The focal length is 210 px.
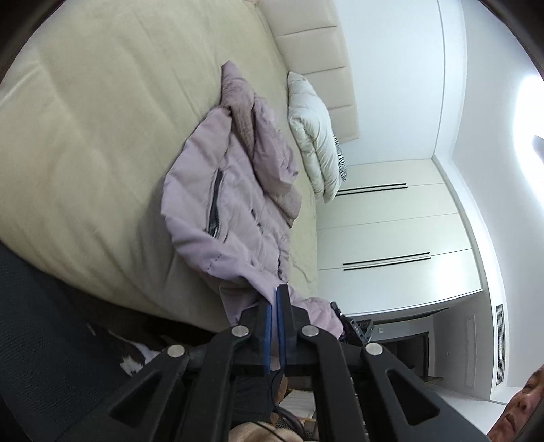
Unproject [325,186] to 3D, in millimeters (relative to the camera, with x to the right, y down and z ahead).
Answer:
(428, -391, 1614)

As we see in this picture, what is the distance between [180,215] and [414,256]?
7.110 ft

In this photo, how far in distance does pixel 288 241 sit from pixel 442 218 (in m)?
2.203

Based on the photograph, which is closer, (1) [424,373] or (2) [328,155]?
(2) [328,155]

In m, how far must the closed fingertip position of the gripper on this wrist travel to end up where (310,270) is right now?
0.912

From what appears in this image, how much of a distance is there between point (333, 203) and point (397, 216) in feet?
2.558

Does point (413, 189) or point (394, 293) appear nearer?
point (394, 293)

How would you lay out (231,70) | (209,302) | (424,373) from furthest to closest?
(424,373) > (231,70) > (209,302)

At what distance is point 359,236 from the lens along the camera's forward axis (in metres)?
2.051

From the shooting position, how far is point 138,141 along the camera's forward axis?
0.501 ft

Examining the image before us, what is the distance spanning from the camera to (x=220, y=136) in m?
0.280

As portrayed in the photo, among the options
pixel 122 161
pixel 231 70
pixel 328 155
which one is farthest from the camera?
pixel 328 155

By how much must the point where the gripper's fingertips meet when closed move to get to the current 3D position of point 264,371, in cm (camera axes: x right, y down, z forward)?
(-0.3, 1.6, -6.4)

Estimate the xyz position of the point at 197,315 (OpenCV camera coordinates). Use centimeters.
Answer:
(-8.7, 9.3, 21.7)

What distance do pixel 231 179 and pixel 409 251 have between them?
2.072 metres

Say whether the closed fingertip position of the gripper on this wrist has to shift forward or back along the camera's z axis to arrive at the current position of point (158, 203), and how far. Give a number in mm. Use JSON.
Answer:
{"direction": "forward", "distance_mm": 50}

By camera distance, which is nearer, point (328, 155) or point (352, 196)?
point (328, 155)

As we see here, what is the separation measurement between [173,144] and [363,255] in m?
2.045

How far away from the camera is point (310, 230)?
120.6 cm

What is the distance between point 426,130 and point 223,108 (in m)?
2.733

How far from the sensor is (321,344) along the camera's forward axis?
70mm

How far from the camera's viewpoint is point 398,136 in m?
1.991

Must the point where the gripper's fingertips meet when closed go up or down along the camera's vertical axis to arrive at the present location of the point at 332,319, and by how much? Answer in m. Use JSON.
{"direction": "down", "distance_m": 0.159}

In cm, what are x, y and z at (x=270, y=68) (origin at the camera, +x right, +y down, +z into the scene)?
(-0.9, -89.5, 85.6)

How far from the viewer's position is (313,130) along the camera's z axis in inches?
44.07

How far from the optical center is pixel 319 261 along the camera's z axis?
2090mm

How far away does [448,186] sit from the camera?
187.2 centimetres
